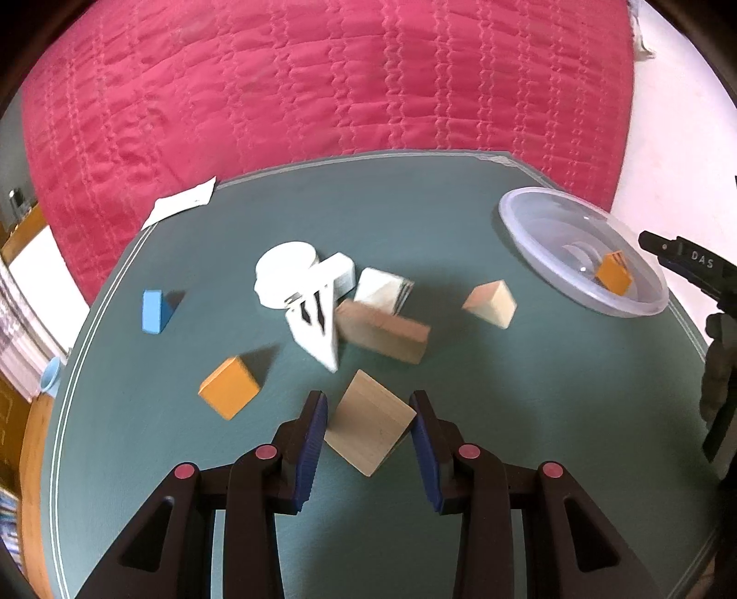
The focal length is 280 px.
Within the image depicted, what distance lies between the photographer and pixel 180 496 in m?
0.051

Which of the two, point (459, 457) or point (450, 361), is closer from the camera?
point (459, 457)

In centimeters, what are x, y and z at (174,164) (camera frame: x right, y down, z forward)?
(-38.9, -31.6, 40.0)

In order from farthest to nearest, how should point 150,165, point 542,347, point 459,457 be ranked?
point 150,165 > point 542,347 > point 459,457

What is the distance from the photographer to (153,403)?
0.164 metres

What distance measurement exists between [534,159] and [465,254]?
1.717 feet

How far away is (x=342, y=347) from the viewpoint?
0.634ft

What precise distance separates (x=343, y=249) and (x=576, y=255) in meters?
0.254

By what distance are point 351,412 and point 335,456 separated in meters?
0.053

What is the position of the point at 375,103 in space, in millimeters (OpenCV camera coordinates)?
(11, -413, 416)

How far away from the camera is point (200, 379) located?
0.584 ft

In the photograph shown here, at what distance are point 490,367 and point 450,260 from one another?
11.5cm

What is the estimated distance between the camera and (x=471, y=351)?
18.6cm

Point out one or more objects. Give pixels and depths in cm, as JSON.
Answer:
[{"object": "small pale wedge", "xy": [491, 304], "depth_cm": 19.1}, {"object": "white striped wedge", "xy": [318, 322], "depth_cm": 17.0}, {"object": "orange block", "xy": [227, 387], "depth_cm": 14.4}, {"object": "long brown block", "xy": [383, 332], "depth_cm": 16.9}, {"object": "red quilt", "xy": [323, 82], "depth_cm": 37.0}, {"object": "white block", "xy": [379, 288], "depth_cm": 19.7}]

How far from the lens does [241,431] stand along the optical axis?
154 millimetres

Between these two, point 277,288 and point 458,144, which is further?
point 458,144

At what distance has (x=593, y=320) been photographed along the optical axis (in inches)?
7.79

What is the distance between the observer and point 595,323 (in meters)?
0.195
